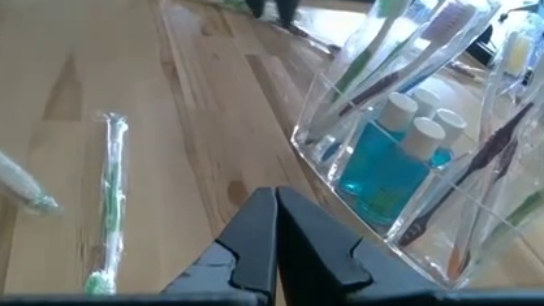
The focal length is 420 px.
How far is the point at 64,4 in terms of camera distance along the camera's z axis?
1.564 ft

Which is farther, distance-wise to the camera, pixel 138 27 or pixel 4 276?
pixel 138 27

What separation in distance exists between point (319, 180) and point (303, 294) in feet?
0.958

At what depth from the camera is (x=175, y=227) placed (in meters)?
0.289

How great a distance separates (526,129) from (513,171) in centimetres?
2.9

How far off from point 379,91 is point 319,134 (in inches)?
2.91

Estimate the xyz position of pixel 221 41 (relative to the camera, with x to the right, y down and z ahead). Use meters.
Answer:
(-0.063, -0.139, 0.511)

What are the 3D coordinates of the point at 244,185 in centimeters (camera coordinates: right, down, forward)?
(-2.3, 2.5, 33.8)

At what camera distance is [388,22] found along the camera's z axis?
0.279 metres

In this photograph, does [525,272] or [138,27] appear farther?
[138,27]

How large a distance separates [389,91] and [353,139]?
5.1cm

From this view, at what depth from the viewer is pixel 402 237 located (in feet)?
1.064

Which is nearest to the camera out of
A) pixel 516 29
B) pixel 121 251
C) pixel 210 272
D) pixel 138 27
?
pixel 210 272

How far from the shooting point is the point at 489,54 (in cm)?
67.1

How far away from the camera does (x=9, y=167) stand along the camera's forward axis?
0.893 ft

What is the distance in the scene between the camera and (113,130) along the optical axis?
34.2cm

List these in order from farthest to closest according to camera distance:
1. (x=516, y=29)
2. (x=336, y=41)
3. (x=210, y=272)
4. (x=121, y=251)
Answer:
(x=336, y=41)
(x=516, y=29)
(x=121, y=251)
(x=210, y=272)

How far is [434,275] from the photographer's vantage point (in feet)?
1.040

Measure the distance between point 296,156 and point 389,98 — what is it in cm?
11.0

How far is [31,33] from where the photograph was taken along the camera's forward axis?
415 mm

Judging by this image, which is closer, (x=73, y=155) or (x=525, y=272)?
(x=73, y=155)

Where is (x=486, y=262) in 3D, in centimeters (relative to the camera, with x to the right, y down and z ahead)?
(14.6, 7.4, 30.3)

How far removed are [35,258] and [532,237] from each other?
39.5 cm
